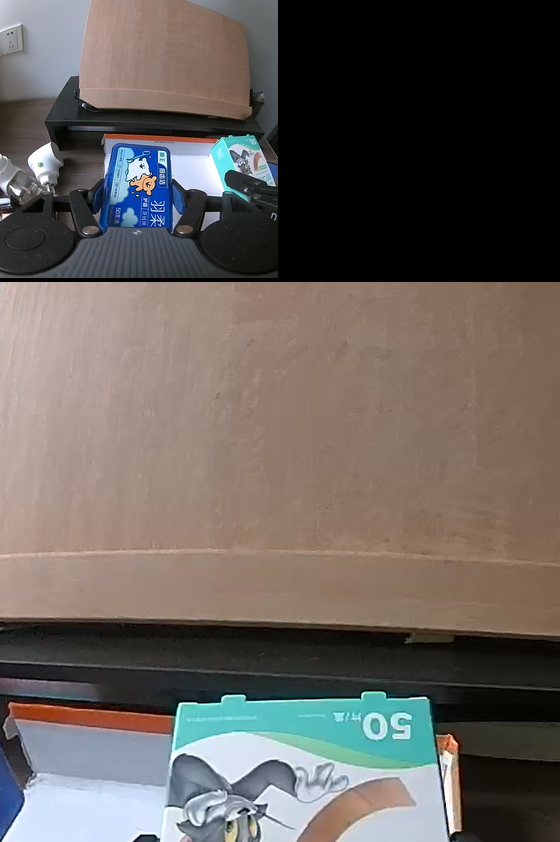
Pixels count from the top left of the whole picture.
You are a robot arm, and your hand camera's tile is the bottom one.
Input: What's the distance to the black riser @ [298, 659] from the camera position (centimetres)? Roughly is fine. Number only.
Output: 29
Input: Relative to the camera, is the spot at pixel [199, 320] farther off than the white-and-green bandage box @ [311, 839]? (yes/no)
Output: yes
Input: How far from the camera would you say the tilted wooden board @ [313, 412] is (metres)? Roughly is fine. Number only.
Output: 0.33
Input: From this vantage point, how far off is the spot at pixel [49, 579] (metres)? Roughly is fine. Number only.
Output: 0.32
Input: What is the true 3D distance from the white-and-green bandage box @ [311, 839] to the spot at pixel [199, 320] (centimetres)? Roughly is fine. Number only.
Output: 29
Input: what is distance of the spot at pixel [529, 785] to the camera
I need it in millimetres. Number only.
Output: 306
